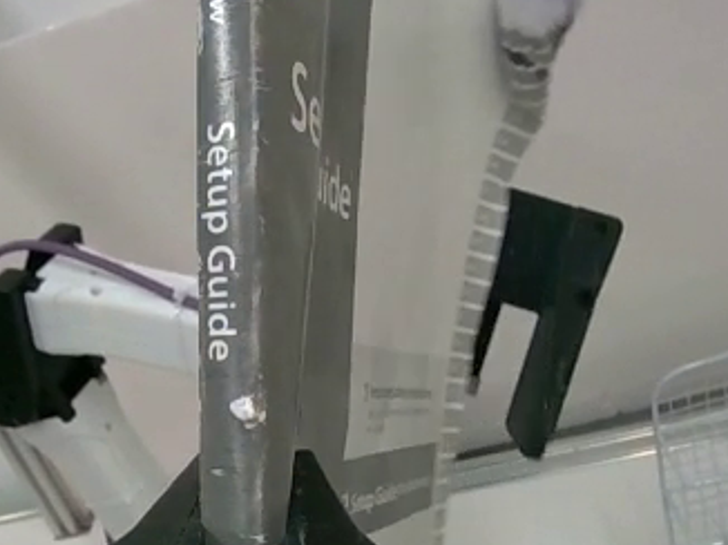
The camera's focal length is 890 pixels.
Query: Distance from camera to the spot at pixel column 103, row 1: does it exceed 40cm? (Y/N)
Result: Y
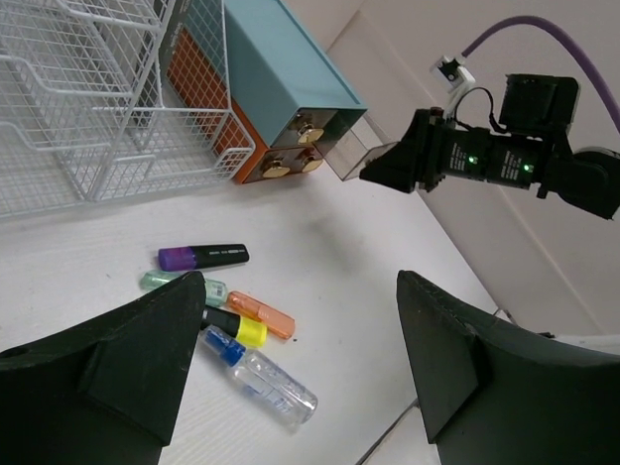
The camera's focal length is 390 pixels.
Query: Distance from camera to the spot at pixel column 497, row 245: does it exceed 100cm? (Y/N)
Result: N
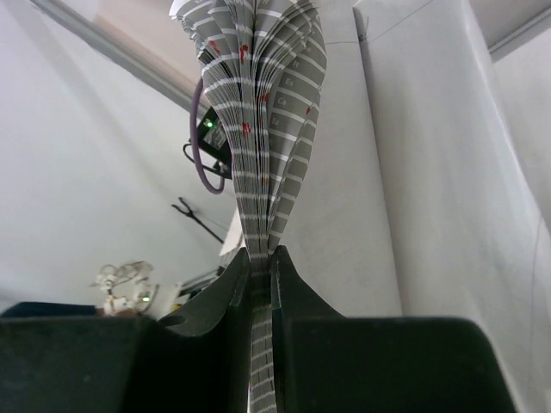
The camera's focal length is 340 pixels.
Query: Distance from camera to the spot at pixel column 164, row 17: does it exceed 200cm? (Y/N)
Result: N
